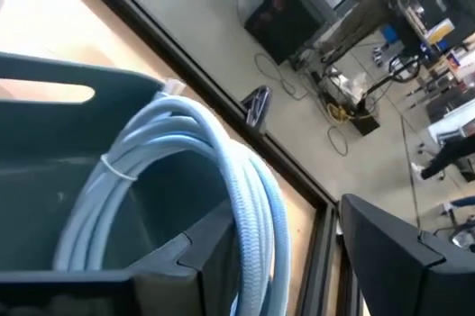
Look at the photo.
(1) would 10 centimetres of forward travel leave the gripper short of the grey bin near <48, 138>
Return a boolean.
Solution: false
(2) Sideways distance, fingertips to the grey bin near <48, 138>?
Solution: The lateral move that lines the hand up with the grey bin near <48, 138> is 14.3 centimetres left.
